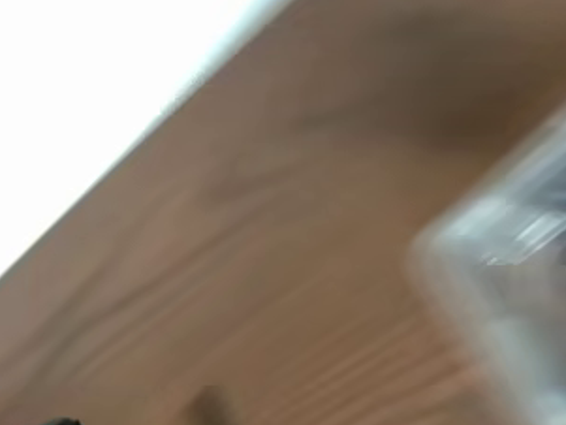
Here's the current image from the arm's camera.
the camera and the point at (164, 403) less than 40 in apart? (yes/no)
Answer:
yes
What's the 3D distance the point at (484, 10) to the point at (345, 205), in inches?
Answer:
Just about 6.9 in.
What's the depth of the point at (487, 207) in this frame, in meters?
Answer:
The camera is 0.399 m from the point at (487, 207).
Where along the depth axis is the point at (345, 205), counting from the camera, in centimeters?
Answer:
Roughly 46.2 cm.
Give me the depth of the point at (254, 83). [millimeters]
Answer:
It's about 535 mm away.
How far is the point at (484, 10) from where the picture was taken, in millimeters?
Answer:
429 mm.
